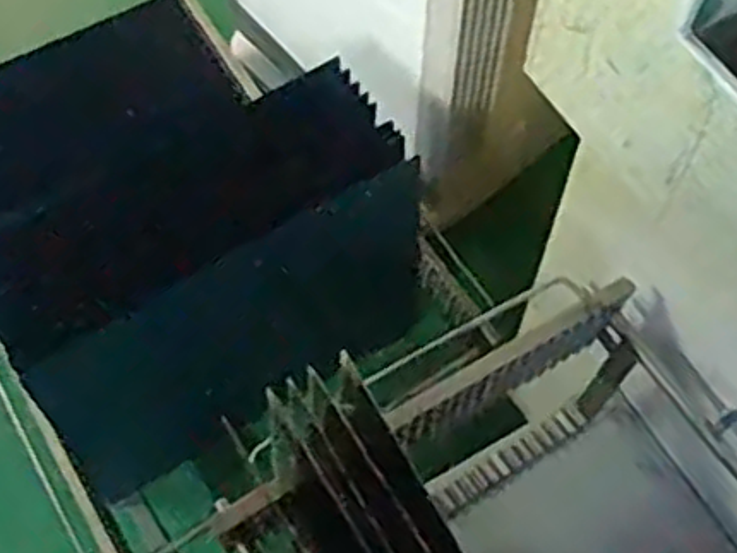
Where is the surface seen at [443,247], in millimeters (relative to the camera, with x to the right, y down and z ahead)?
(112, -45, 1525)

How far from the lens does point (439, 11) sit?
4.176ft

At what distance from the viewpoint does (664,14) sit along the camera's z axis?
0.721m

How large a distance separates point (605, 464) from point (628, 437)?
4.0 cm

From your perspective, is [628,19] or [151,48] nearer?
[628,19]

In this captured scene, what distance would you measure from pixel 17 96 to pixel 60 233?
0.255m

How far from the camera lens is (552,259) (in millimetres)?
1071

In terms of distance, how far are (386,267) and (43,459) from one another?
0.555 m

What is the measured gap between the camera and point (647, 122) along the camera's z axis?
0.805m

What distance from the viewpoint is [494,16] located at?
1320mm

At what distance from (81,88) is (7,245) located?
0.266 m

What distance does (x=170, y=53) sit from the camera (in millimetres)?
1485

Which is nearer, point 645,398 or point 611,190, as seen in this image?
point 611,190

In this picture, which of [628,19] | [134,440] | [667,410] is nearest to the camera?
[628,19]

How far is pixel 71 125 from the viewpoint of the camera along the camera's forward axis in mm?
1485

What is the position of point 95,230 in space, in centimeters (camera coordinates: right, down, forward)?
(-39.2, -6.6, 142.1)

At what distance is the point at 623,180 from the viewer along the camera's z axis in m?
0.874

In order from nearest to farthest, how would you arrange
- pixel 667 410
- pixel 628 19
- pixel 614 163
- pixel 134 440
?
pixel 628 19 < pixel 614 163 < pixel 667 410 < pixel 134 440

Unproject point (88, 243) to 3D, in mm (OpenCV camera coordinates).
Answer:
(-400, -46, 1417)

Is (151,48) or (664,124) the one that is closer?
(664,124)

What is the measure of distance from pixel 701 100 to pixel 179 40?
95.7 centimetres

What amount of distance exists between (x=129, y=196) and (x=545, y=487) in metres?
0.728

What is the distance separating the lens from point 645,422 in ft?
3.493
